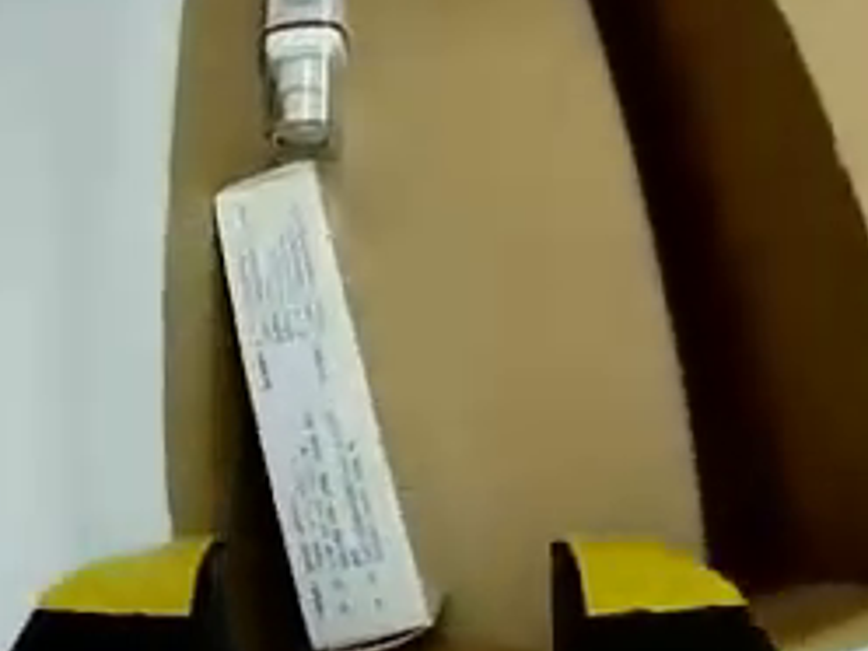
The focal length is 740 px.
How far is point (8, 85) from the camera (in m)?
0.303
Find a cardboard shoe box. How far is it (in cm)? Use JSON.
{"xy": [740, 267], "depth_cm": 19.8}
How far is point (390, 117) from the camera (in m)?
0.264
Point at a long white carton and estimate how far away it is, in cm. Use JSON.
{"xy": [365, 600], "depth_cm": 14.6}
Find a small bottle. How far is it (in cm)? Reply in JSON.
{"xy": [302, 33], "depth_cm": 24.9}
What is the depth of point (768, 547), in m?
0.173
